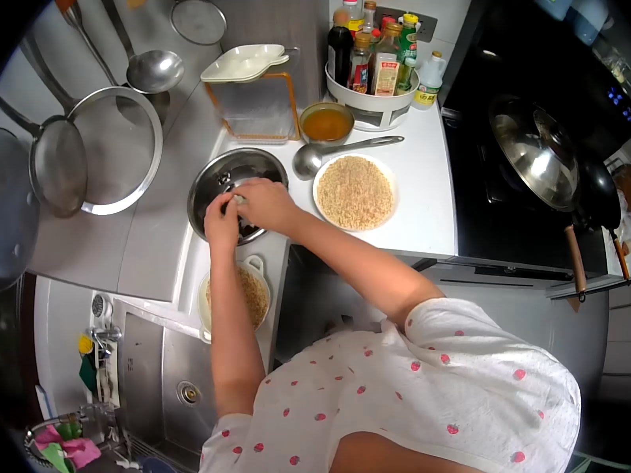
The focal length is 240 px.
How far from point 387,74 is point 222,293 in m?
0.550

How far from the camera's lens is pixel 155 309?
524 millimetres

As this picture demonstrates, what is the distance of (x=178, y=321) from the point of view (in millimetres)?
518

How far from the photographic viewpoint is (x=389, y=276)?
287 millimetres

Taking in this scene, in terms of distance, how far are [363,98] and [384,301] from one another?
0.517 m

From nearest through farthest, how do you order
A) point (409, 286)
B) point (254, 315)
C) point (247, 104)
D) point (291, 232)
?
point (409, 286) < point (291, 232) < point (254, 315) < point (247, 104)

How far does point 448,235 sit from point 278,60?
21.98 inches

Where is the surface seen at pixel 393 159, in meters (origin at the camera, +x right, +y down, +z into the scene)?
(0.206, -0.210, 0.609)

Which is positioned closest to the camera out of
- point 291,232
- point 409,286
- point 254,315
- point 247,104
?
point 409,286

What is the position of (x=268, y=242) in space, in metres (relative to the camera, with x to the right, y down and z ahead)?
(-0.107, 0.013, 0.556)

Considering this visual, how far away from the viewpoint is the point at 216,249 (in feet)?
1.175

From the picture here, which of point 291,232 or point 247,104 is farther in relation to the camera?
point 247,104

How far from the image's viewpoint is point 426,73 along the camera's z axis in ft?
1.776

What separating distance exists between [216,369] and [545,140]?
82.9 cm

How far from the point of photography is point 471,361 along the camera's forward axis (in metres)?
0.144

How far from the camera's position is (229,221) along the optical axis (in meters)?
0.376

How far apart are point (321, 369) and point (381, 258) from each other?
0.540ft

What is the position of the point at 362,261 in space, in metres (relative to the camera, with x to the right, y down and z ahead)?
(0.059, 0.032, 0.299)

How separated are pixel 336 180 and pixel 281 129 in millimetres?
248

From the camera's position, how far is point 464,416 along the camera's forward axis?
0.367 feet

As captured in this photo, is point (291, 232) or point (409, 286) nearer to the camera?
point (409, 286)

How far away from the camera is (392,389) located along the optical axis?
16.6 cm
